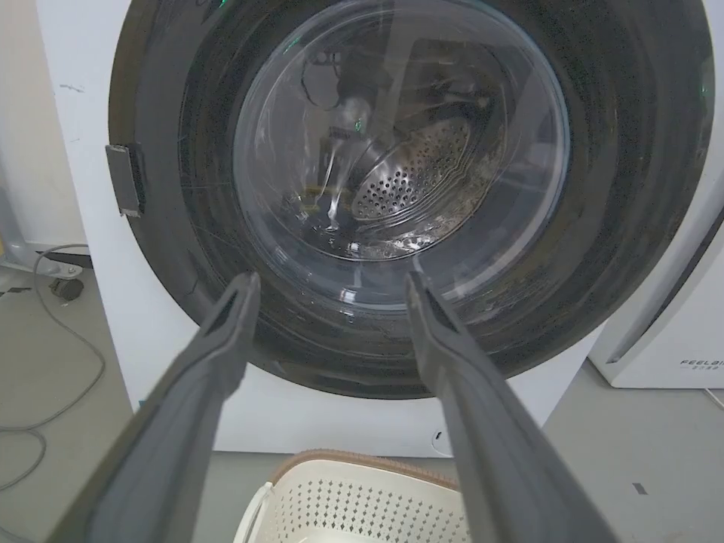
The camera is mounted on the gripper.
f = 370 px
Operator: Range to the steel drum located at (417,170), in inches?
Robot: 15.7 in
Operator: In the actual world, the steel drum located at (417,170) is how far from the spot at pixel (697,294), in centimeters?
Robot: 61.6 cm
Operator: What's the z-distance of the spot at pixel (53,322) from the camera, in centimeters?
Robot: 77.0 cm
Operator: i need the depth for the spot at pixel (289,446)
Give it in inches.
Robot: 21.8 in
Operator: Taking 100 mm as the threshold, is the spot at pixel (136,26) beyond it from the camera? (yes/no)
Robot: yes
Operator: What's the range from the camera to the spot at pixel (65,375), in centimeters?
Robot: 65.8 cm
